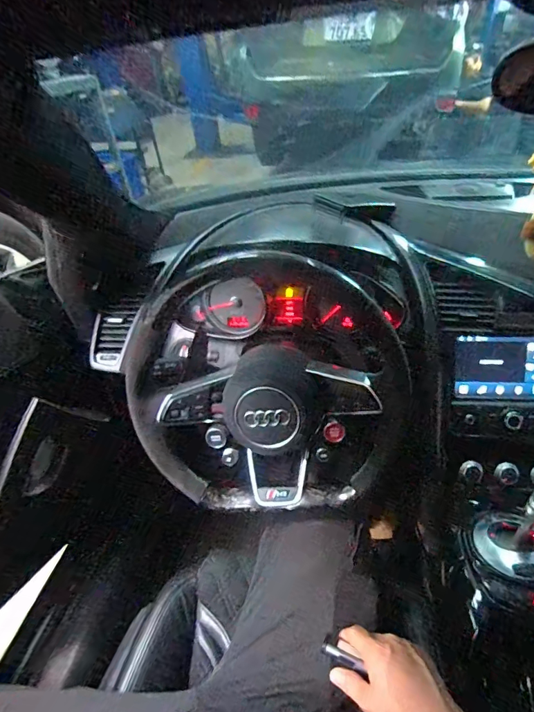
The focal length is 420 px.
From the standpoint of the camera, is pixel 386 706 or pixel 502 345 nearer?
pixel 386 706

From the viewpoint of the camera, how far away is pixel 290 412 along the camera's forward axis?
0.523 m

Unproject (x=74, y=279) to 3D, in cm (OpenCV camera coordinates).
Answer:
(-31.0, -11.8, 76.3)

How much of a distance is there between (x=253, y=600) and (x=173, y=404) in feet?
0.996

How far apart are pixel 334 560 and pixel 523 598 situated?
0.885ft

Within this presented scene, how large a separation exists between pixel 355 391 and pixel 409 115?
0.819 metres

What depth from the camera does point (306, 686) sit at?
1.493ft

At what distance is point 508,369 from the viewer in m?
0.650

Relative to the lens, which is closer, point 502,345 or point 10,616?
point 502,345

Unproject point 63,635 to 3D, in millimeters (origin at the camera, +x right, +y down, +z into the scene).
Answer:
(-351, 493, 738)

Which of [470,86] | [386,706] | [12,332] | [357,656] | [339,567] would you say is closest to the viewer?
[386,706]

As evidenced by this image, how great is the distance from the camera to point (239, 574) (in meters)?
0.733

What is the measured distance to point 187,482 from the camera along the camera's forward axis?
57.7 cm

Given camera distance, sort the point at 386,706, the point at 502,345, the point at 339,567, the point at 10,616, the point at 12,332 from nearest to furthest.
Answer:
the point at 386,706 → the point at 339,567 → the point at 502,345 → the point at 12,332 → the point at 10,616

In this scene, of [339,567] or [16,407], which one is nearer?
[339,567]

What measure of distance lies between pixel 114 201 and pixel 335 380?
1.738 ft

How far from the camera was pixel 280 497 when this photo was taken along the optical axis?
55.4 cm

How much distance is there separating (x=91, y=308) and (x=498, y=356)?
2.307ft

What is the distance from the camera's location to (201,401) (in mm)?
574

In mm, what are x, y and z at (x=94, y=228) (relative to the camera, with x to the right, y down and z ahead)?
(-281, -205, 782)

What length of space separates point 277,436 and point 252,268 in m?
0.271

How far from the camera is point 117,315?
2.586 ft

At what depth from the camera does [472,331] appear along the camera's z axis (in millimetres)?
671
